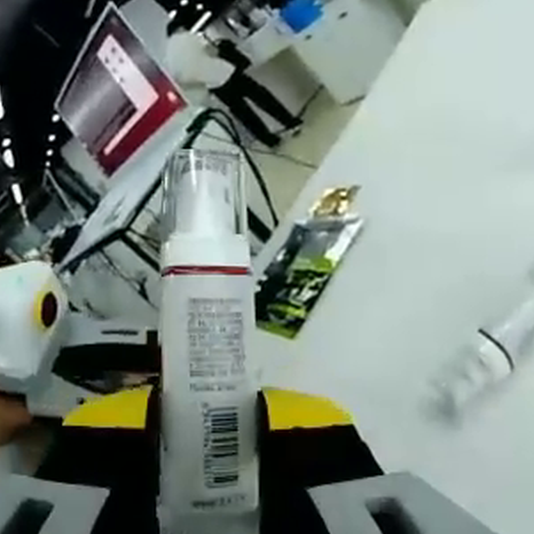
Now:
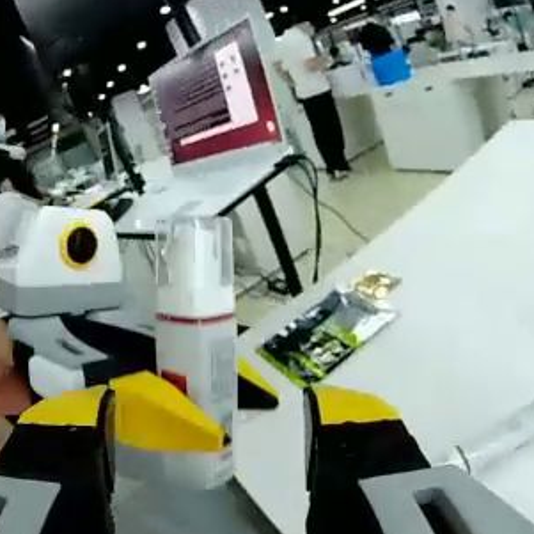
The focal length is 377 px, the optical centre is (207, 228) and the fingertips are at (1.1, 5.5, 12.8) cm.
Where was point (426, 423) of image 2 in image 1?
[433, 317]
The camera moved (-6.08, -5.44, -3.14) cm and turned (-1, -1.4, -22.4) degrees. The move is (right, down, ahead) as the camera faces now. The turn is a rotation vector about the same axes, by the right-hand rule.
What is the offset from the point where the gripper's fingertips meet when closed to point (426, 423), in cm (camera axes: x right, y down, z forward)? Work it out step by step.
Match in image 1: (433, 317)
Lens distortion: too large to triangulate
Estimated depth ≈ 25.7 cm
Right of the camera ≈ 19.3 cm
Down from the camera ≈ 17.2 cm
Offset = (right, down, depth) - fingertips = (19.3, 17.2, 25.7) - (1.1, 5.5, 12.8) = (18.2, 11.7, 12.9) cm
Is that point where the fingertips would close? no
